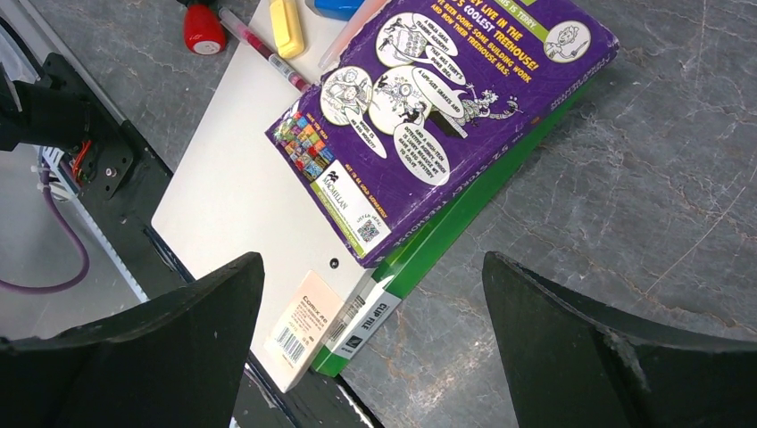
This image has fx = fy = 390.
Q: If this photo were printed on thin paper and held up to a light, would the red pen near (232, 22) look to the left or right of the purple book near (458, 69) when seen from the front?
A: left
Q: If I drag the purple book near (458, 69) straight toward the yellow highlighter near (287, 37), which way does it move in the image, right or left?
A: left
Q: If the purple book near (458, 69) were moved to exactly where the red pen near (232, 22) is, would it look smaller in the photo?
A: yes
